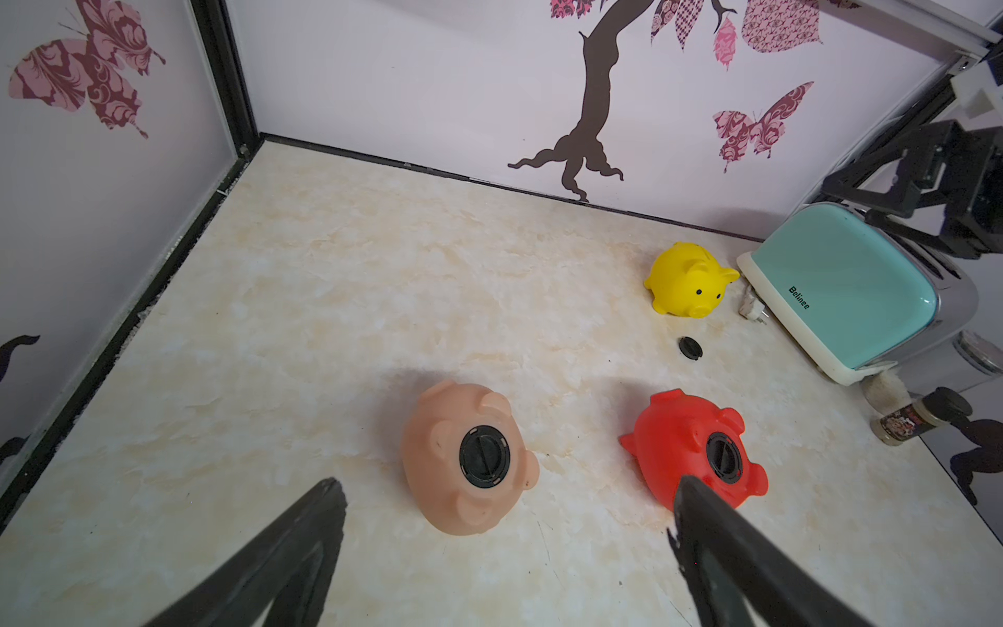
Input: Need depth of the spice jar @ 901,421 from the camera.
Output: Roughly 53 centimetres.
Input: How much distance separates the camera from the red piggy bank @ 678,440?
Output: Roughly 35 centimetres.
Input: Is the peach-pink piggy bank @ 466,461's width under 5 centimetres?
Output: No
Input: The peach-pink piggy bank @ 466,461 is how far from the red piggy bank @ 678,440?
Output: 21 centimetres or so.
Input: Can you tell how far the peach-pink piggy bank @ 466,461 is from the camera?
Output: Around 27 centimetres.
